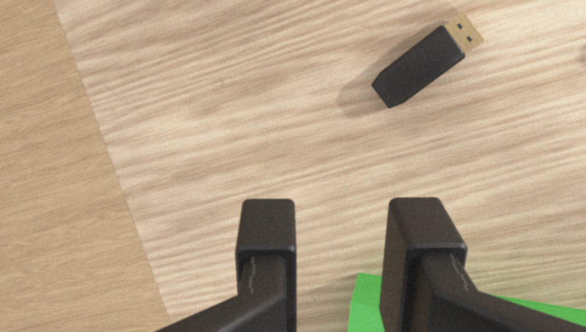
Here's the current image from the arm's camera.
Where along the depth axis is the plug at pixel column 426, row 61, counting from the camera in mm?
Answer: approx. 196 millimetres
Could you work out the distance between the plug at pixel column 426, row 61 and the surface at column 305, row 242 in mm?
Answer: approx. 98 millimetres
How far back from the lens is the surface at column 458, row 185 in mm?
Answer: approx. 212 millimetres
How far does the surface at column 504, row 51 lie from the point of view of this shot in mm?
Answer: approx. 197 millimetres
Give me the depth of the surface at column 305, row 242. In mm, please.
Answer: approx. 234 millimetres
